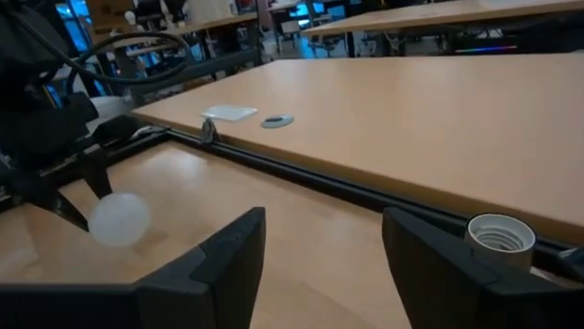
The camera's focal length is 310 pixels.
(1) Tell me how far into the scene the socket at (499, 240) sits, measured from the camera. Answer in mm. Leave out the unit.
Solution: 211
(2) Is pixel (249, 281) or is pixel (0, 135) the farther one from the camera?
Solution: pixel (0, 135)
(3) Where along the depth axis is the lightbulb at (120, 219), counting from the camera in mm? Leave out the unit.
Solution: 334
(4) Please tell me whether pixel (499, 107) or pixel (14, 176) is farther from the camera.
Solution: pixel (499, 107)
(5) Compute the depth of pixel (423, 30) in camera coordinates. Answer in mm. Leave out the unit.
Solution: 1707
